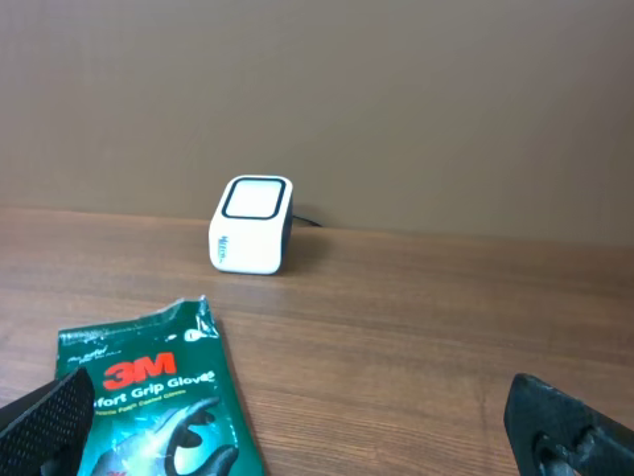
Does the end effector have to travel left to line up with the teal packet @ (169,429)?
yes
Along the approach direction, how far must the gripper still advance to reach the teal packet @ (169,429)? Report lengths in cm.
13.7
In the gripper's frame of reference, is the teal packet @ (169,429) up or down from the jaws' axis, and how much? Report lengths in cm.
down by 16.9
